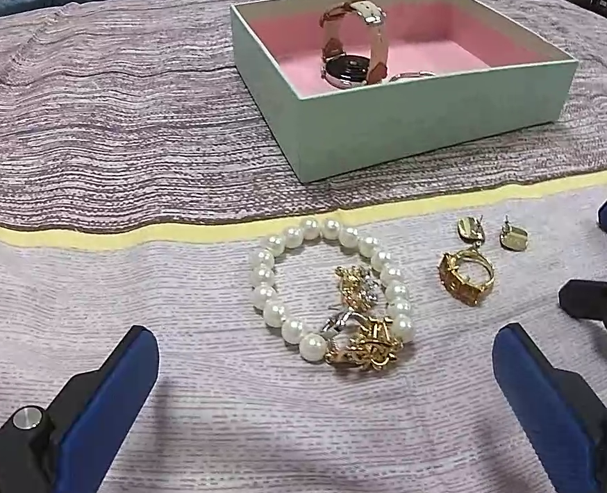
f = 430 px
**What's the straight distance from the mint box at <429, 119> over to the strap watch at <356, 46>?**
140 mm

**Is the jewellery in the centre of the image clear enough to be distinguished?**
Yes, it is reasonably clear, although the fine detail is somewhat soft.

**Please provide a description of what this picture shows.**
Several pieces of jewellery, including a beaded bracelet and a gold-coloured ring, lie on a striped cloth before an open box holding a watch, with gripper parts visible at the edges.

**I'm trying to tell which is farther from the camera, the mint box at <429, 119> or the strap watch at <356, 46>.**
the strap watch

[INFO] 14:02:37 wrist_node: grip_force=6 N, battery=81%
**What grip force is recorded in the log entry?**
6 N

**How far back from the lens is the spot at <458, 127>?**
223 mm

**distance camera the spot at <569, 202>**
202 mm

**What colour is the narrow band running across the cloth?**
Pale yellow

